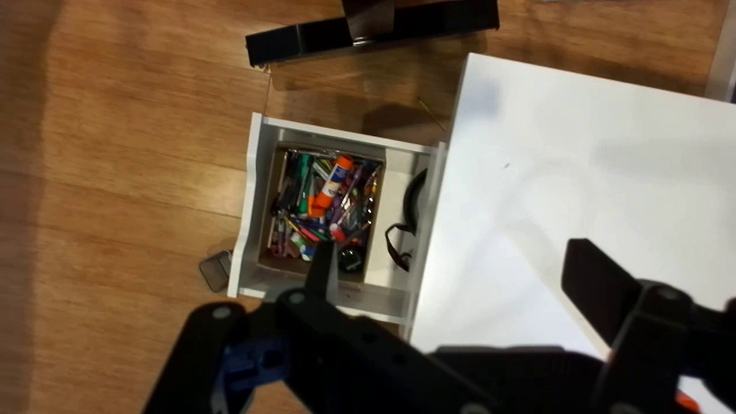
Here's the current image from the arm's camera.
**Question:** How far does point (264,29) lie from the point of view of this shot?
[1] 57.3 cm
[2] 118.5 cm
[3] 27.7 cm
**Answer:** 2

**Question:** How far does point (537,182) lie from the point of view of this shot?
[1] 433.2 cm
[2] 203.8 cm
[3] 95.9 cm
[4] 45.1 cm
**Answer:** 4

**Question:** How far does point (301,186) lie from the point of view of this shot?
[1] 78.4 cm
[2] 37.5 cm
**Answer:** 1

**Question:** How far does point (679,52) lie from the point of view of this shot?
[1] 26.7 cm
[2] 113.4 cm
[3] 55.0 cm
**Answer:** 2

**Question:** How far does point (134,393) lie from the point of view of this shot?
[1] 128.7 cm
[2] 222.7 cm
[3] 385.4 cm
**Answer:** 1

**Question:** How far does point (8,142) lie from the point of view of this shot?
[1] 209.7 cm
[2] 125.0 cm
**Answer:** 2

